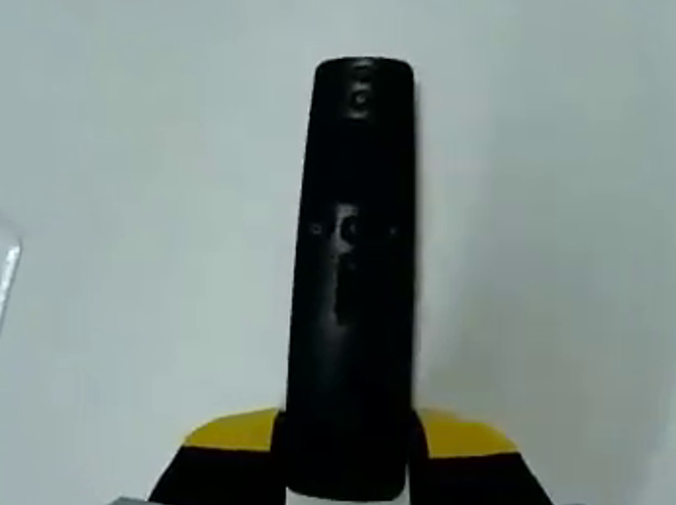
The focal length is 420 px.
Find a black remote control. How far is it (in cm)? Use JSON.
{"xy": [343, 427], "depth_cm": 10.2}
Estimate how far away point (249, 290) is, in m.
0.145
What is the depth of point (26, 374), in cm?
13.6
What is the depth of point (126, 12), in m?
0.194
